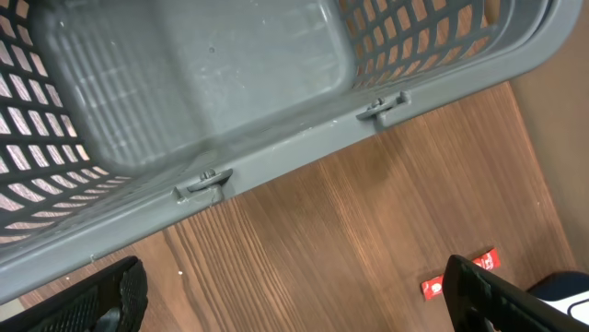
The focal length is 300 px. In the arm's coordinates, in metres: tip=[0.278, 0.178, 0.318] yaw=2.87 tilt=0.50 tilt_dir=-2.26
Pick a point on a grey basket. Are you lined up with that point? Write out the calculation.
Grey basket: pixel (275, 158)
Where the gripper would land: (242, 188)
Offset right in the picture ≈ 0.005 m
Offset up in the picture ≈ 0.038 m
Picture right, in the arm's axes = (cos(yaw), sin(yaw)) = (cos(2.87), sin(2.87)) = (-0.963, 0.268)
Picture up, in the arm's axes = (-sin(yaw), cos(yaw)) = (-0.268, -0.963)
Move = offset right × picture right + offset up × picture up = 0.005 × (-0.963, 0.268) + 0.038 × (-0.268, -0.963) = (-0.015, -0.035) m
Target = tip + move = (0.278, 0.178) + (-0.015, -0.035) = (0.263, 0.143) m
Distance to move = √((-0.015)² + (-0.035)²) = 0.038 m
Lined up (within 0.02 m)? 0.038 ≥ 0.02, so no
